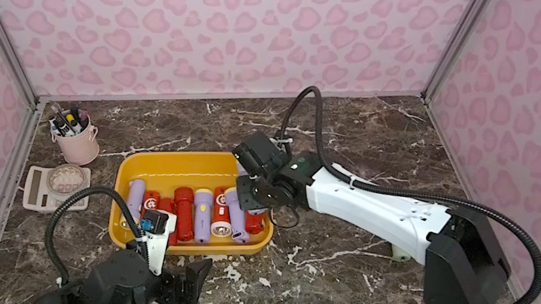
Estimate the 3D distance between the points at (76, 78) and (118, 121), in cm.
18.6
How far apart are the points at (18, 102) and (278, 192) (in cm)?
90.2
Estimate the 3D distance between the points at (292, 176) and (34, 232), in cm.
65.4
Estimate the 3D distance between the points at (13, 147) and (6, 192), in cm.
16.0
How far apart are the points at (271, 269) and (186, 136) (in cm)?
42.1
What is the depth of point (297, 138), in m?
1.135
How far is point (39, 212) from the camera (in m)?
0.989
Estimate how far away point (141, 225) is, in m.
0.600
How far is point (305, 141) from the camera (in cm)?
112.8
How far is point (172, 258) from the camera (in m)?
0.920
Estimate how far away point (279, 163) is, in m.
0.672
